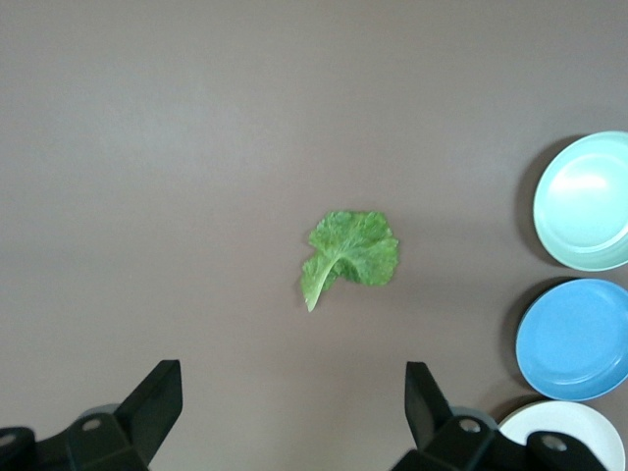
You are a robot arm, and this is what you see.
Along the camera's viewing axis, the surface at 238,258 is 57cm out.
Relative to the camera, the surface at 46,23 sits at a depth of 51cm.
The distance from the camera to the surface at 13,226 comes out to 55cm.
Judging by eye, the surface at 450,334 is 60cm from the camera.
